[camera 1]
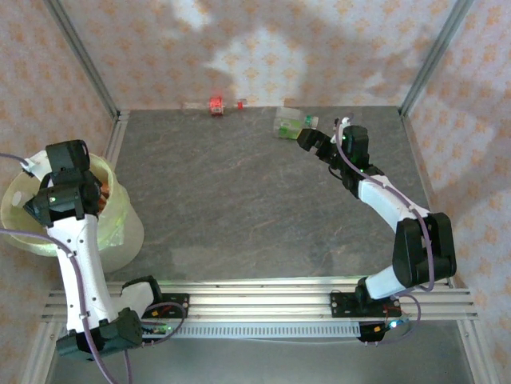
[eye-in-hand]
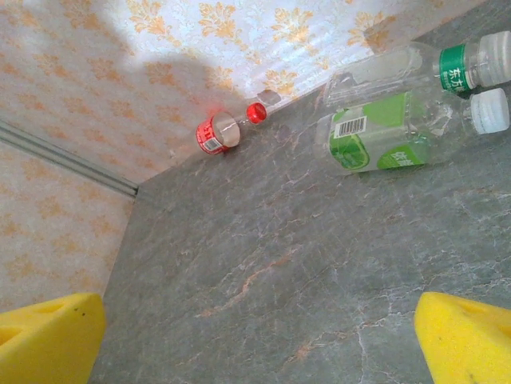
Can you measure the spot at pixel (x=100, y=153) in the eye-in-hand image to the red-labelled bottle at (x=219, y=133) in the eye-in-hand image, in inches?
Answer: 15.1 in
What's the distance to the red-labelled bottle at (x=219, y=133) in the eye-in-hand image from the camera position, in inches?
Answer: 20.4 in
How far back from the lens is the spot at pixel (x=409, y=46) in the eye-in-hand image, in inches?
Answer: 11.8 in
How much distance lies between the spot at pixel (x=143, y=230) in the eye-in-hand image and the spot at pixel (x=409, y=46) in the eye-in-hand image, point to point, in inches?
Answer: 23.3 in
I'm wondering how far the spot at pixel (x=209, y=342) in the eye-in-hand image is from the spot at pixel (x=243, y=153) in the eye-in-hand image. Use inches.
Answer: 11.3 in
